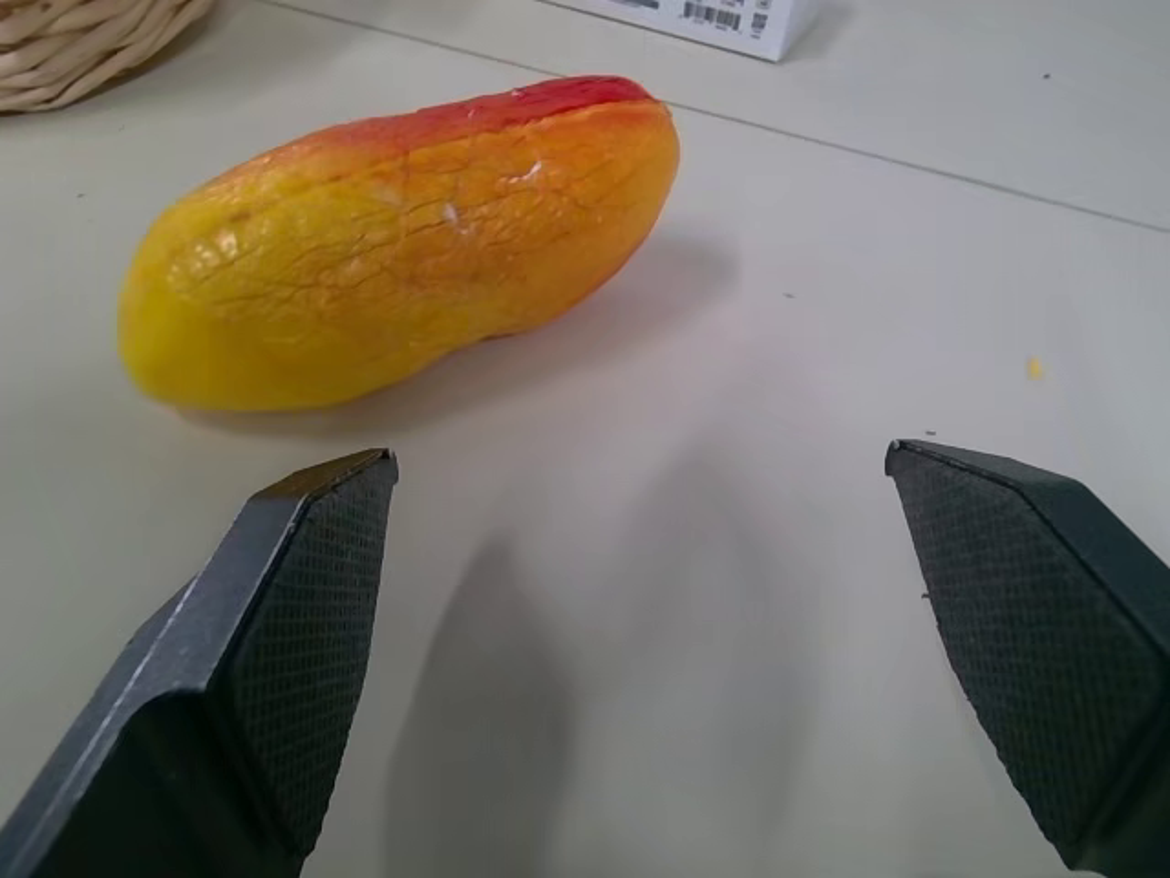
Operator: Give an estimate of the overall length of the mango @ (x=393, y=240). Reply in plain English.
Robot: The longest side of the mango @ (x=393, y=240) is approximately 4.3 in.
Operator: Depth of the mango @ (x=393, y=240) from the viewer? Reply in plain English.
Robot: The z-distance from the camera to the mango @ (x=393, y=240) is 4.6 in.
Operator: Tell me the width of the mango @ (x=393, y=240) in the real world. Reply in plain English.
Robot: The real-world width of the mango @ (x=393, y=240) is close to 1.7 in.
